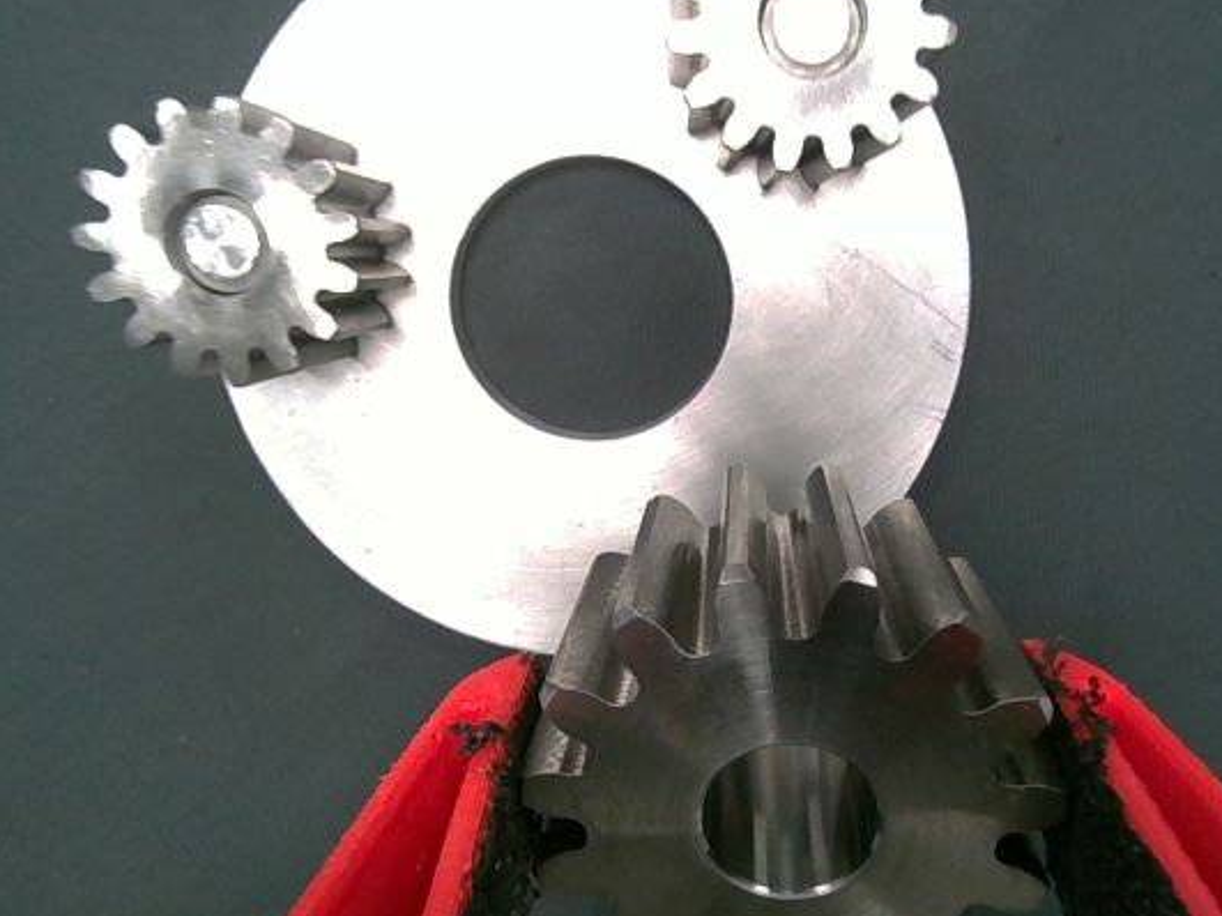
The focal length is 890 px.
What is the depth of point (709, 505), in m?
0.166
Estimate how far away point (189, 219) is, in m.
0.129
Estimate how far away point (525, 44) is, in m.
0.148
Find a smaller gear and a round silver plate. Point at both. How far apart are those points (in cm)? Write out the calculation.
Smaller gear: pixel (802, 26), depth ≈ 12.8 cm
Round silver plate: pixel (479, 49), depth ≈ 14.8 cm
Difference across the image ≈ 5.2 cm
Depth difference = 14.8 − 12.8 = 2.0 cm
Total distance = √(difference across the image² + depth difference²) = √(5.2² + 2.0²) = 5.6 cm
